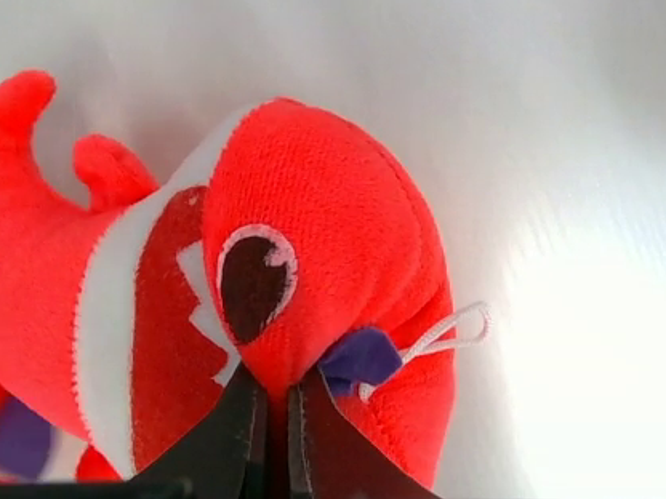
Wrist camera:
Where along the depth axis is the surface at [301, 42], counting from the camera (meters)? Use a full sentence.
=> The camera sees the surface at [301, 42] at a depth of 0.250 m.
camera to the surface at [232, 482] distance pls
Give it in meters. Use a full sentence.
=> The surface at [232, 482] lies at roughly 0.075 m from the camera.
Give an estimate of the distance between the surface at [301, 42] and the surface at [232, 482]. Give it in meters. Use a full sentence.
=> The vector from the surface at [301, 42] to the surface at [232, 482] has a length of 0.206 m.
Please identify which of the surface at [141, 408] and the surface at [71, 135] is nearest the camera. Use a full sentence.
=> Checking the surface at [141, 408] against the surface at [71, 135], the one with less depth is the surface at [141, 408].
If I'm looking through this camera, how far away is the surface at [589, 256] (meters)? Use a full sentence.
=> The estimated depth of the surface at [589, 256] from the camera is 0.233 m.
